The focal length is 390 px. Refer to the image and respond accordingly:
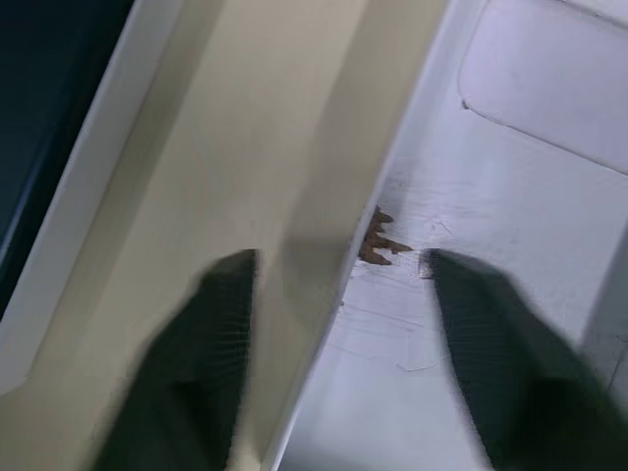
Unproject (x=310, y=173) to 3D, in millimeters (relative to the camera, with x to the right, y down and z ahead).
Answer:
(1, -18, 114)

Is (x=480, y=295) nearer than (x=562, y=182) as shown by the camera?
Yes

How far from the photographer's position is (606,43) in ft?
0.365

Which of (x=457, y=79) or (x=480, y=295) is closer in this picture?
(x=480, y=295)

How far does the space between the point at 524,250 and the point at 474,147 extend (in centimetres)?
3.4

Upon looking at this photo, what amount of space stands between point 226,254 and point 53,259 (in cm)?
4.8

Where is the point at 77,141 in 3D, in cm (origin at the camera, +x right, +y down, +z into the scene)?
(-6.4, -2.6, 10.6)

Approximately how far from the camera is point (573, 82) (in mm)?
112

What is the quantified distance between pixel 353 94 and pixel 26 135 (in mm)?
91

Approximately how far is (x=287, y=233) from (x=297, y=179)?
0.053ft

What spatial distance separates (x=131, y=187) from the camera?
0.112 metres

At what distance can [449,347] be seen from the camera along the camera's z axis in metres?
0.095

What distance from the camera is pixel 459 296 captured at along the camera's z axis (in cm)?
9.0

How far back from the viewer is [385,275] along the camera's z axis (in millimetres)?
111

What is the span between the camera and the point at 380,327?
0.362ft

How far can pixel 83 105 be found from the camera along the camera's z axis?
0.351 ft

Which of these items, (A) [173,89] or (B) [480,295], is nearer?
(B) [480,295]

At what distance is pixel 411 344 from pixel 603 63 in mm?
99

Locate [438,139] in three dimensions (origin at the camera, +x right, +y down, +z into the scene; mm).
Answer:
(38, -28, 112)

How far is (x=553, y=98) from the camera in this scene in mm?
112

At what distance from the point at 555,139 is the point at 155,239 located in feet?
0.398
